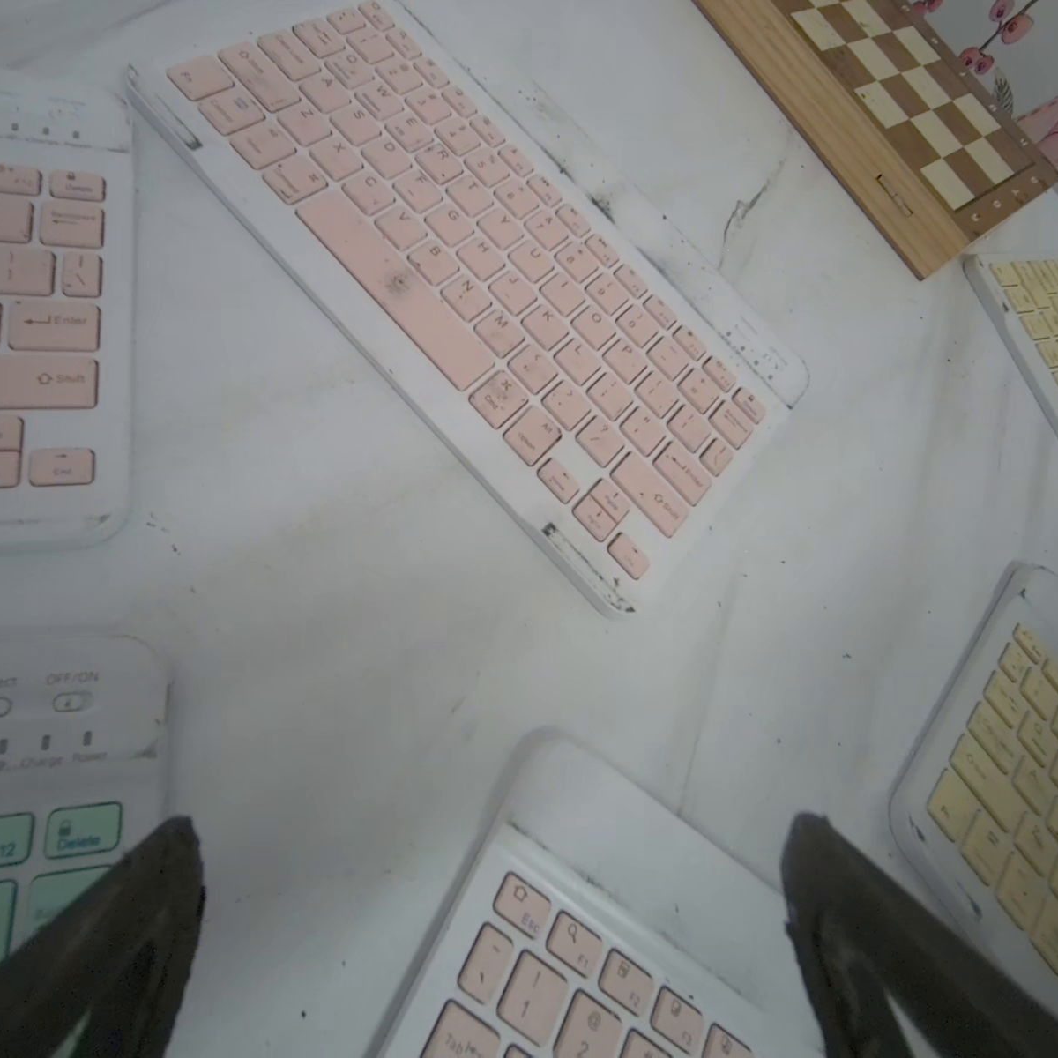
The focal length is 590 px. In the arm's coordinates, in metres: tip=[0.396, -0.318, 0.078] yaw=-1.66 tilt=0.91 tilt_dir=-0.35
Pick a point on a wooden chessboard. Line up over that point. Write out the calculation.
Wooden chessboard: pixel (929, 156)
Where the gripper would land: (418, 828)
Gap right in the picture: about 0.242 m
Gap up in the picture: about 0.283 m
Picture right, in the arm's axes = (cos(yaw), sin(yaw)) = (cos(-1.66), sin(-1.66)) = (-0.089, -0.996)
Picture up, in the arm's axes = (-sin(yaw), cos(yaw)) = (0.996, -0.089)
Move = gap right * picture right + gap up * picture up = 0.242 * (-0.089, -0.996) + 0.283 * (0.996, -0.089) = (0.260, -0.266) m
New position = tip + move = (0.396, -0.318) + (0.260, -0.266) = (0.656, -0.584) m
Length of the move = sqrt(0.260^2 + (-0.266)^2) = 0.372 m
Already lined up (within 0.02 m)? 0.372 >= 0.02, so no
